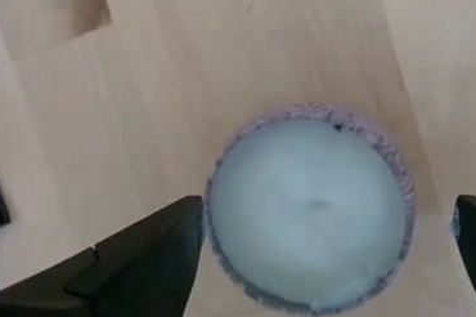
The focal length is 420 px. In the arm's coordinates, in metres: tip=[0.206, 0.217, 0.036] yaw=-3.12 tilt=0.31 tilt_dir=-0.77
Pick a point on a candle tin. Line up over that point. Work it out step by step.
Candle tin: at (310, 209)
Spot straight below the gripper: (332, 202)
Error right in the image ≈ -0.006 m
Error up in the image ≈ -0.003 m
Image right, in the arm's axes = (cos(yaw), sin(yaw)) = (cos(-3.12), sin(-3.12)) = (-1.000, -0.022)
Image up, in the arm's axes = (-sin(yaw), cos(yaw)) = (0.022, -1.000)
Move = error right × image right + error up × image up = -0.006 × (-1.000, -0.022) + (-0.003) × (0.022, -1.000) = (0.006, 0.003) m
New position = tip + move = (0.206, 0.217) + (0.006, 0.003) = (0.212, 0.220) m
Length of the move = √(0.006² + 0.003²) = 0.007 m
Lined up before the move (within 0.02 m)? 0.007 < 0.02, so yes
